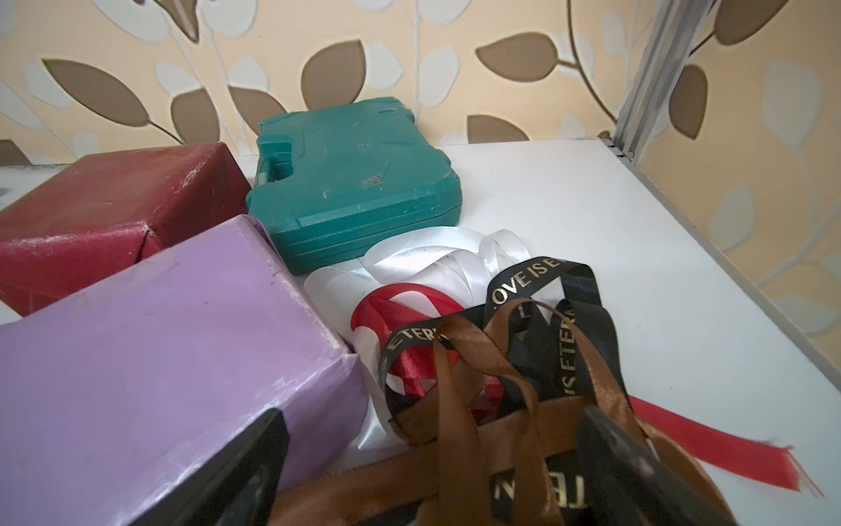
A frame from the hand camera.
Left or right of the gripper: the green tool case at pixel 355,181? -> left
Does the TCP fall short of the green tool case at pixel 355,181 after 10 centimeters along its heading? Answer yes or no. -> Yes
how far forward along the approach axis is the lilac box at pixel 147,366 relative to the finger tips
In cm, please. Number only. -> 2.7
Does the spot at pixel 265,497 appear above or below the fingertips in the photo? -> Below
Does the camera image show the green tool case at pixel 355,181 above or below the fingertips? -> Above
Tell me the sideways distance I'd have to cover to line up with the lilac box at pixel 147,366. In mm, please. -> left: 118
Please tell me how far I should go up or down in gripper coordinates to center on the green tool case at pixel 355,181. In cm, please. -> up: 2.6
